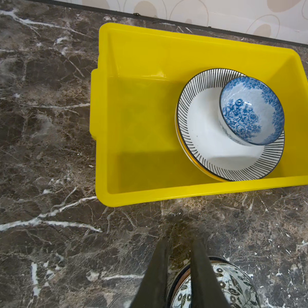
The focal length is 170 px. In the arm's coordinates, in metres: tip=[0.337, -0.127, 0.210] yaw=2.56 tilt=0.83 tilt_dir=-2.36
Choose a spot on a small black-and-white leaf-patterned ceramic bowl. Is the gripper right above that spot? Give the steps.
Small black-and-white leaf-patterned ceramic bowl: at (227, 288)
Spot straight below the gripper: (148, 231)
Offset right in the picture ~ 0.104 m
Offset up in the picture ~ -0.065 m
Picture right, in the arm's axes = (cos(yaw), sin(yaw)) = (cos(2.56), sin(2.56)) = (-0.836, 0.549)
Picture up, in the arm's axes = (-sin(yaw), cos(yaw)) = (-0.549, -0.836)
Move = offset right * picture right + offset up * picture up = 0.104 * (-0.836, 0.549) + (-0.065) * (-0.549, -0.836) = (-0.051, 0.111) m
Target = tip + move = (0.337, -0.127) + (-0.051, 0.111) = (0.286, -0.016) m
Length of the move = sqrt((-0.051)**2 + 0.111**2) = 0.122 m
Lined up (within 0.02 m)? 0.122 >= 0.02, so no
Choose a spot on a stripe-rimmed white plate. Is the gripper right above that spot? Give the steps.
Stripe-rimmed white plate: at (201, 133)
Spot straight below the gripper: (148, 231)
Offset right in the picture ~ 0.083 m
Offset up in the picture ~ 0.154 m
Picture right, in the arm's axes = (cos(yaw), sin(yaw)) = (cos(2.56), sin(2.56)) = (-0.836, 0.549)
Picture up, in the arm's axes = (-sin(yaw), cos(yaw)) = (-0.549, -0.836)
Move = offset right * picture right + offset up * picture up = 0.083 * (-0.836, 0.549) + 0.154 * (-0.549, -0.836) = (-0.154, -0.083) m
Target = tip + move = (0.337, -0.127) + (-0.154, -0.083) = (0.183, -0.210) m
Length of the move = sqrt((-0.154)**2 + (-0.083)**2) = 0.175 m
Lined up (within 0.02 m)? 0.175 >= 0.02, so no
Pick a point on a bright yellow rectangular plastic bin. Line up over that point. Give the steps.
Bright yellow rectangular plastic bin: at (201, 193)
Spot straight below the gripper: (148, 231)
Offset right in the picture ~ 0.054 m
Offset up in the picture ~ 0.045 m
Picture right, in the arm's axes = (cos(yaw), sin(yaw)) = (cos(2.56), sin(2.56)) = (-0.836, 0.549)
Picture up, in the arm's axes = (-sin(yaw), cos(yaw)) = (-0.549, -0.836)
Move = offset right * picture right + offset up * picture up = 0.054 * (-0.836, 0.549) + 0.045 * (-0.549, -0.836) = (-0.070, -0.008) m
Target = tip + move = (0.337, -0.127) + (-0.070, -0.008) = (0.267, -0.135) m
Length of the move = sqrt((-0.070)**2 + (-0.008)**2) = 0.070 m
Lined up to begin with (within 0.02 m)? 0.070 >= 0.02, so no
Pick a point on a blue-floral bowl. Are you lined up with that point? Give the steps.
Blue-floral bowl: at (251, 114)
Spot straight below the gripper: (148, 231)
Offset right in the picture ~ 0.182 m
Offset up in the picture ~ 0.194 m
Picture right, in the arm's axes = (cos(yaw), sin(yaw)) = (cos(2.56), sin(2.56)) = (-0.836, 0.549)
Picture up, in the arm's axes = (-sin(yaw), cos(yaw)) = (-0.549, -0.836)
Move = offset right * picture right + offset up * picture up = 0.182 * (-0.836, 0.549) + 0.194 * (-0.549, -0.836) = (-0.259, -0.062) m
Target = tip + move = (0.337, -0.127) + (-0.259, -0.062) = (0.078, -0.189) m
Length of the move = sqrt((-0.259)**2 + (-0.062)**2) = 0.266 m
Lined up (within 0.02 m)? 0.266 >= 0.02, so no
